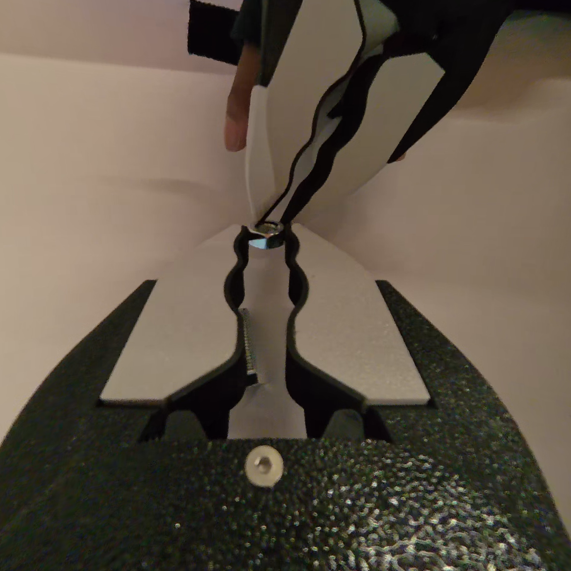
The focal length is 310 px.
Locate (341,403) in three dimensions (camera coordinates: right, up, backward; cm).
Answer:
(1.1, -2.4, -6.9)

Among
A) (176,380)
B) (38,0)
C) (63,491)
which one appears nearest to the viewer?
(63,491)

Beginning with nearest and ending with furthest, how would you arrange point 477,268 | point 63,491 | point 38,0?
point 63,491 < point 477,268 < point 38,0

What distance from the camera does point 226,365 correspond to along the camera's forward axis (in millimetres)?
71

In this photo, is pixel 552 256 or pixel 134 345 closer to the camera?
pixel 134 345

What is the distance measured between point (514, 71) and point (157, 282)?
248 millimetres

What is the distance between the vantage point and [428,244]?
172 millimetres

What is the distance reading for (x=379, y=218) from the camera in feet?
0.572

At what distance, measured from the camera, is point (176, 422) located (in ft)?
0.198

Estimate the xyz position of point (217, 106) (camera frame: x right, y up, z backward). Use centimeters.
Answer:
(-4.4, 11.4, -18.5)

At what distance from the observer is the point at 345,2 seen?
3.81 inches

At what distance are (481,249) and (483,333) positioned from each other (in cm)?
4.4

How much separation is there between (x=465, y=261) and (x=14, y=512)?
0.619 feet

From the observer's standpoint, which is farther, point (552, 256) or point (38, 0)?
point (38, 0)

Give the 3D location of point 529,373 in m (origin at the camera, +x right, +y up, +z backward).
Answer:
(0.116, -0.041, -0.161)

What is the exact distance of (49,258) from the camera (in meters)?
0.166

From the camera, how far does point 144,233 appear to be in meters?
0.170

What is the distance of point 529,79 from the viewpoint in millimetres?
191

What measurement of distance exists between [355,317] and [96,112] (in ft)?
0.684

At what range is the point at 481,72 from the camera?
7.56 inches

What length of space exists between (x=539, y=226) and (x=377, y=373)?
0.163 meters

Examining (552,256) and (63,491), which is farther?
(552,256)

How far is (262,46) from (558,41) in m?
0.222
